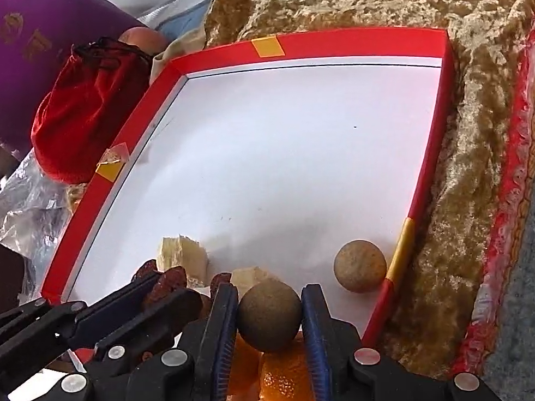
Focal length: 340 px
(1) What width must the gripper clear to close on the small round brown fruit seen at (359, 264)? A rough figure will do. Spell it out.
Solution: two centimetres
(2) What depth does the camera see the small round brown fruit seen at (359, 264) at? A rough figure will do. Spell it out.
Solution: thirteen centimetres
